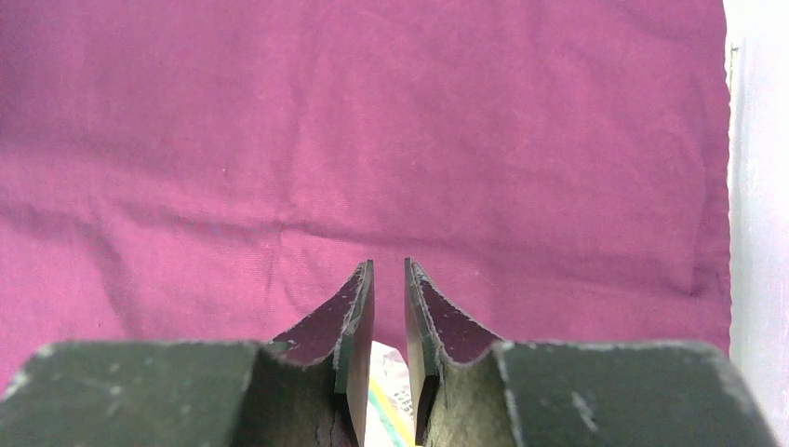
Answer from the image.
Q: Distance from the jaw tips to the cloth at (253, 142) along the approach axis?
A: 0.135 meters
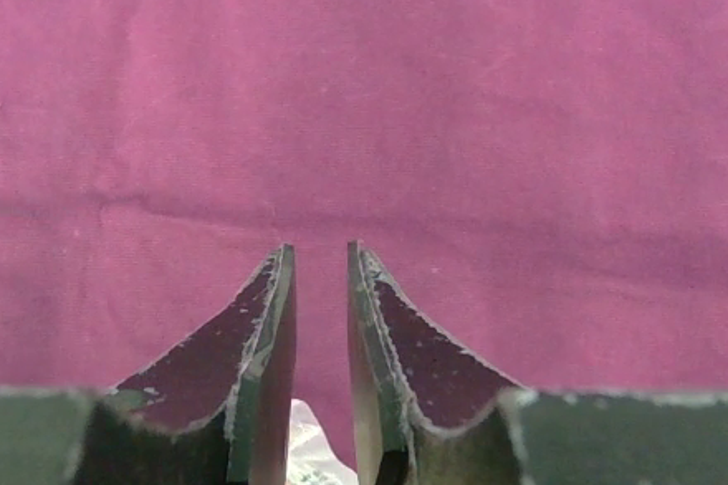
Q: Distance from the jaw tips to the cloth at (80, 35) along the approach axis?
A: 0.144 meters
